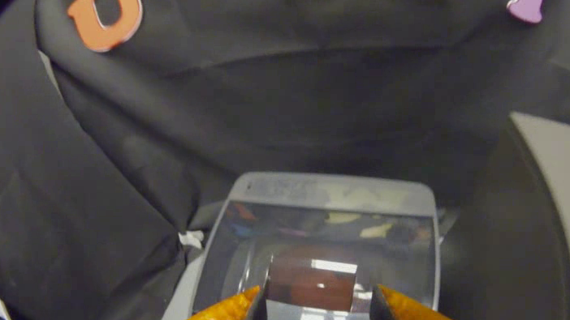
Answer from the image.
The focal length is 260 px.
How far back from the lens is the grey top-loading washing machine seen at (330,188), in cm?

Estimated at 42.9 centimeters.

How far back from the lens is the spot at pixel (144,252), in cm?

Estimated at 99.2 centimeters.

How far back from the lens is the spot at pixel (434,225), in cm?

Estimated at 32.1 centimeters.

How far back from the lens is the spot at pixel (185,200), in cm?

Estimated at 108.3 centimeters.

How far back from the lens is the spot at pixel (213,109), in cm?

Estimated at 74.5 centimeters.

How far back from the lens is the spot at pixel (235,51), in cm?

Estimated at 58.4 centimeters.

